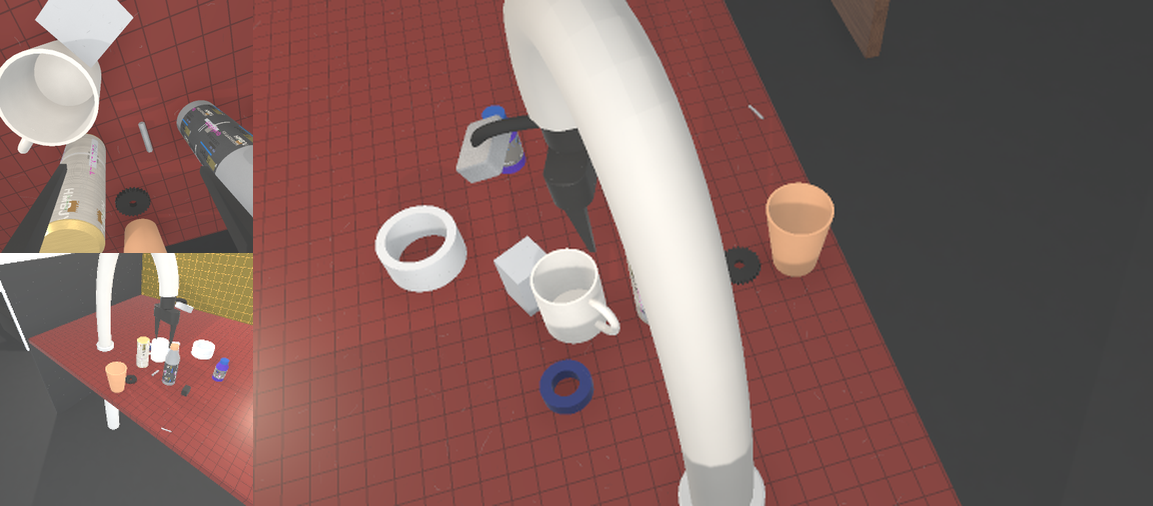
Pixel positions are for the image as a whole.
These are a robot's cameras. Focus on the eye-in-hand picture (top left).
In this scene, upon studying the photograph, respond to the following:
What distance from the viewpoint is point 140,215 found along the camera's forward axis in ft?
1.115

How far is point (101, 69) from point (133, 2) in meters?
0.074

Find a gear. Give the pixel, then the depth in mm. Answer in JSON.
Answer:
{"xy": [129, 197], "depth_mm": 310}

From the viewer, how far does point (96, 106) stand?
0.156 meters

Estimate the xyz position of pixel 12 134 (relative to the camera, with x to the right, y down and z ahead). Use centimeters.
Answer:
(-14.4, 1.0, 25.4)

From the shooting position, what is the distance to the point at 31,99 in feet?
0.664

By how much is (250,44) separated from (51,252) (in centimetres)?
27.8

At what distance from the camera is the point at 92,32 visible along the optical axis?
0.475 feet

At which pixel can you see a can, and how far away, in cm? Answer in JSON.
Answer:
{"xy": [78, 207], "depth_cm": 15.8}

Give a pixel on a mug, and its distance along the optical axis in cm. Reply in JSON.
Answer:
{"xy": [47, 95], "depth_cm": 23.2}

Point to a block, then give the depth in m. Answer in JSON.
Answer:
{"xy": [83, 15], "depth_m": 0.139}

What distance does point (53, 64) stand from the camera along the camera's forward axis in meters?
0.217

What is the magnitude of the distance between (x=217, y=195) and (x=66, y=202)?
10.8cm

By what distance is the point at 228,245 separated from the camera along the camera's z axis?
5.175ft

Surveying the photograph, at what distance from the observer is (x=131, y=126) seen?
264 millimetres

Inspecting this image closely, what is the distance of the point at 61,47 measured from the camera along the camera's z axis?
152 mm

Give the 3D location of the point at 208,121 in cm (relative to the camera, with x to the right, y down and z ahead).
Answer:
(8.2, -0.6, 21.0)
